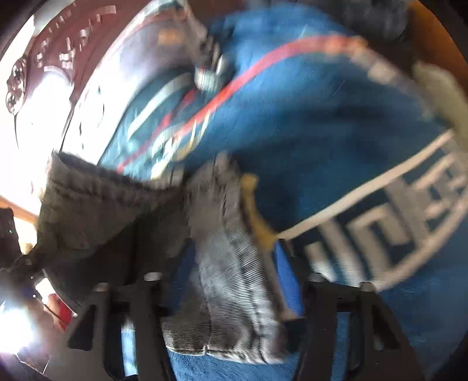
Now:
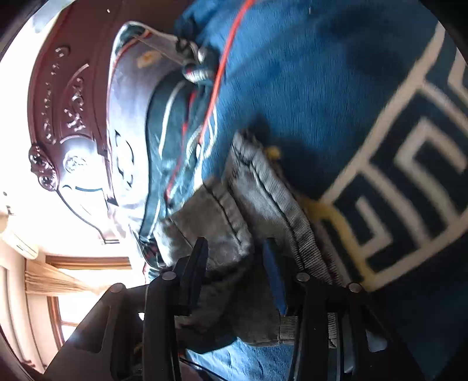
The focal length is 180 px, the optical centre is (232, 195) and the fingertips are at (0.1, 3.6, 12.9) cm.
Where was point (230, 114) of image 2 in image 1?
[222, 132]
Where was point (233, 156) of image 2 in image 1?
[208, 171]
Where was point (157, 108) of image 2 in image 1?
[153, 88]
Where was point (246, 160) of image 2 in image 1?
[221, 180]
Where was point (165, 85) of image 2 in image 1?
[171, 72]
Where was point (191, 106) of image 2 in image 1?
[185, 104]
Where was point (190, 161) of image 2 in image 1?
[155, 152]
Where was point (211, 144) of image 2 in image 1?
[187, 148]
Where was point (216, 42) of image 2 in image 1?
[240, 64]
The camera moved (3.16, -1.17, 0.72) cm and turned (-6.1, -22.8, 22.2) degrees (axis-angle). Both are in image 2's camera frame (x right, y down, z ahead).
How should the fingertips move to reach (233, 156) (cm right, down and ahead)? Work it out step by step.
In image 1: (208, 171)
Lens distortion: small
Corrected for the turn = (208, 171) rotated by (6.1, 22.8, -22.2) degrees = (268, 148)
Shift in x = 268 - 233 = 35 px
Pixels from centre = 268 - 232 = 36 px
Depth = (focal length · move right - pixels from centre · move ahead) / shift = (180 · 3.16 - 36 · 0.72) / 35 = (568.8 - 25.92) / 35 = 542.88 / 35 = 15.5 cm
Right of the camera = (x - centre x) · depth / focal length = (233 - 232) · 15.5 / 180 = 0.1 cm
Down from the camera = (y - centre y) · depth / focal length = (156 - 195) · 15.5 / 180 = -3.4 cm
Offset = (right, down, depth) - fingertips = (0.1, -3.4, 15.5) - (0.1, 3.6, 12.9) = (0.0, -7.0, 2.6) cm
Is that point where the fingertips would close? no
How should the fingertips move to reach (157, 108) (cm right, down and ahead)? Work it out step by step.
In image 1: (153, 88)
Lens distortion: too large to triangulate
Estimated depth ≈ 25.5 cm
Right of the camera ≈ -12.3 cm
Down from the camera ≈ -14.4 cm
Offset = (right, down, depth) - fingertips = (-12.3, -14.4, 25.5) - (0.1, 3.6, 12.9) = (-12.4, -18.0, 12.6) cm
Is that point where the fingertips would close? no
